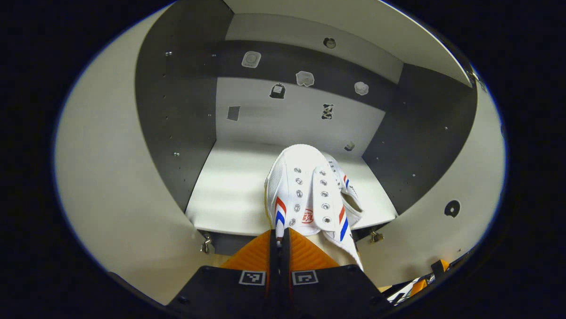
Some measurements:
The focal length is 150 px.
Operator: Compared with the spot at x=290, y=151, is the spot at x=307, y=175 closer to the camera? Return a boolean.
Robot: true
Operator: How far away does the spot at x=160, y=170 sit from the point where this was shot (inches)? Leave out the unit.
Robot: 5.7
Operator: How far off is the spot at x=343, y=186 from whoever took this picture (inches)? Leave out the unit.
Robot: 8.3
